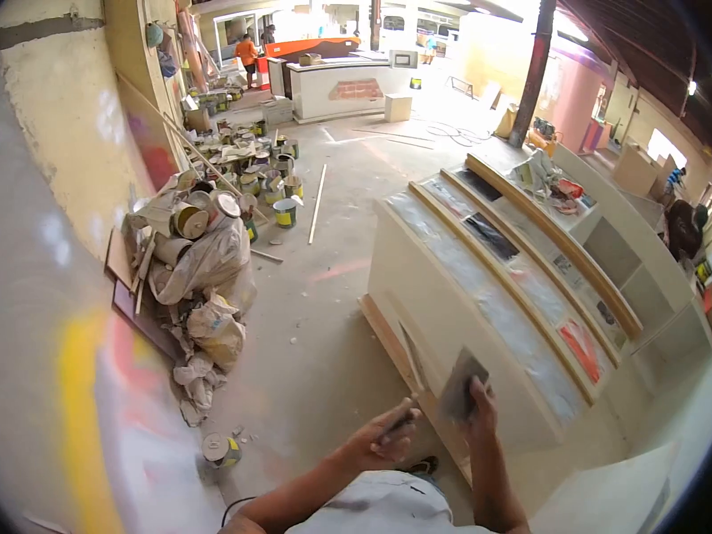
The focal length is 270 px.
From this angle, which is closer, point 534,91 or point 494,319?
point 494,319

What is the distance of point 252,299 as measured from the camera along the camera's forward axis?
1708mm

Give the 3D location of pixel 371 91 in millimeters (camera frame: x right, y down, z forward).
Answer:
(286, -2730, 3641)

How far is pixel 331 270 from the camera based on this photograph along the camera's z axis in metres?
1.987

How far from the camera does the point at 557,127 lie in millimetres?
3433

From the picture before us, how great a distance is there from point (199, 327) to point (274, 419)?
2.161 ft

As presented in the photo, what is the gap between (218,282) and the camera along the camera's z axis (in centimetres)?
127.5

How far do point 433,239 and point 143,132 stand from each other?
209.6 centimetres

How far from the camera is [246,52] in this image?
427.0 cm

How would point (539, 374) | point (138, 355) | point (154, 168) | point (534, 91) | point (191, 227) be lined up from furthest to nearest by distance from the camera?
point (534, 91), point (154, 168), point (191, 227), point (138, 355), point (539, 374)

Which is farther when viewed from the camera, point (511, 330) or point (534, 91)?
point (534, 91)

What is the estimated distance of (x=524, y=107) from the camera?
317.9 cm

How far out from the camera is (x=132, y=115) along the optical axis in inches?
47.81

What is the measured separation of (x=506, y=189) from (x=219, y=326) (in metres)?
1.603

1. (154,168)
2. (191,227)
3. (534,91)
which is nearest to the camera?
(191,227)

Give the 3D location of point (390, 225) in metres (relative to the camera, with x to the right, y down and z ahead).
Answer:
(0.146, -0.172, 1.129)

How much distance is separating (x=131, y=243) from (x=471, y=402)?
1.625m

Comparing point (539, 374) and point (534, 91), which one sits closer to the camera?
point (539, 374)

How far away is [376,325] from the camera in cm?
163.1

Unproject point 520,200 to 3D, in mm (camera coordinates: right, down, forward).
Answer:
(765, -295, 1065)

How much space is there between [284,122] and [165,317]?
136.13 inches

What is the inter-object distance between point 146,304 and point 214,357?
0.509 meters

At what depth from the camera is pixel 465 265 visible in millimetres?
940
